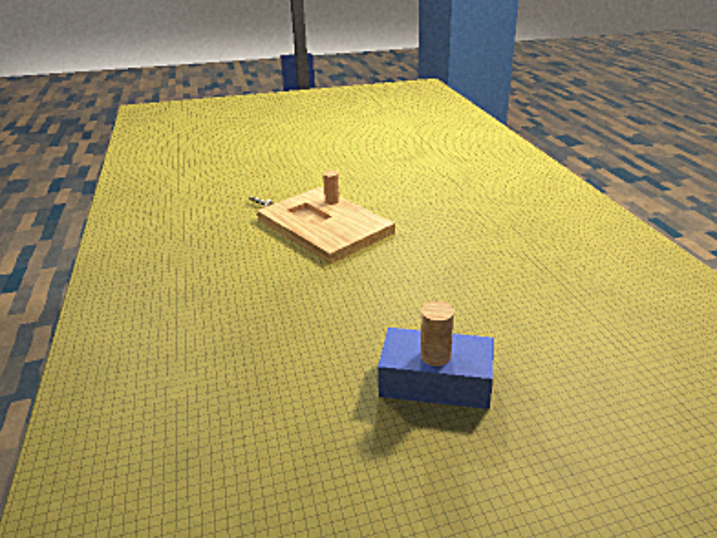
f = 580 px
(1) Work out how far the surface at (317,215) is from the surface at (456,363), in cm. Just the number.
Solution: 37
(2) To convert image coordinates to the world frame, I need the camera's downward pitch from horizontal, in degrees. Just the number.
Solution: 33
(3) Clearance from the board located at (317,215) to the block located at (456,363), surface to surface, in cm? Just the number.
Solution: 18
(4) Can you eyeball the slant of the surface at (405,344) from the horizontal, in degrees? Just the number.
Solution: 0
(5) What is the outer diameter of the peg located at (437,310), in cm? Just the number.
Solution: 3
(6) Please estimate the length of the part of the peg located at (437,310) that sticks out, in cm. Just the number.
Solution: 5
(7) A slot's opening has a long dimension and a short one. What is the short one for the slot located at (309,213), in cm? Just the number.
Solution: 3
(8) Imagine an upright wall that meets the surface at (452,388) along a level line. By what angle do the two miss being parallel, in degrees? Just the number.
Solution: 0
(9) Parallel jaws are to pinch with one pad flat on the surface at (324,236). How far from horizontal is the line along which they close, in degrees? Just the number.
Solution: 89
